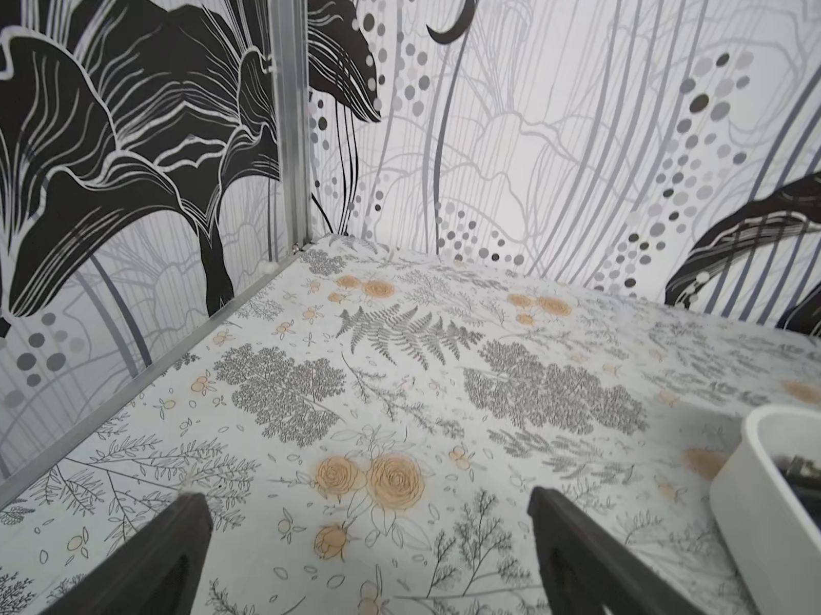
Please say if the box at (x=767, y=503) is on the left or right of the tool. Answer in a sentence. That's right.
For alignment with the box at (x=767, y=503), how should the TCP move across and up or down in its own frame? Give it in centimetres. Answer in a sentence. You'd move 20.4 centimeters right and 7.1 centimeters down.
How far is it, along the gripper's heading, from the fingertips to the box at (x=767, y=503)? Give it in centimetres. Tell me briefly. 5.1 centimeters forward.
